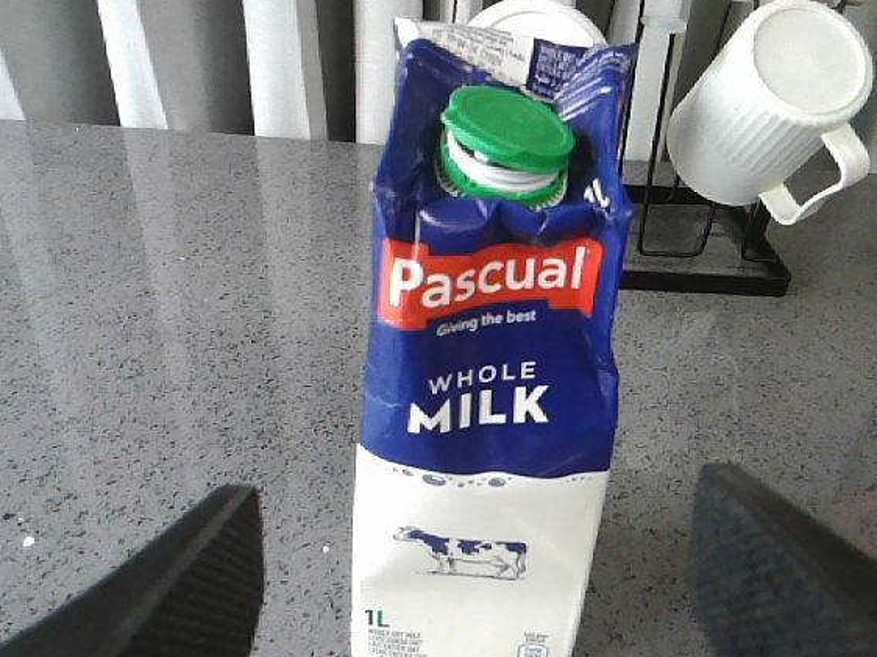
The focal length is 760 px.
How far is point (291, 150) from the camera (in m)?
0.616
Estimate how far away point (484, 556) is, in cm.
22.2
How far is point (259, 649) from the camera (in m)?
0.269
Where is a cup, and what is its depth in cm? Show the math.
Location: (779, 97)
Edge pixels: (713, 60), (862, 177)
Size in the image = √((862 − 713)² + (177 − 60)²) = 189 px
Actual size ≈ 10.1 cm
Depth = focal length × actual size / size in the image = 760 × 10.1 / 189 = 40.6 cm
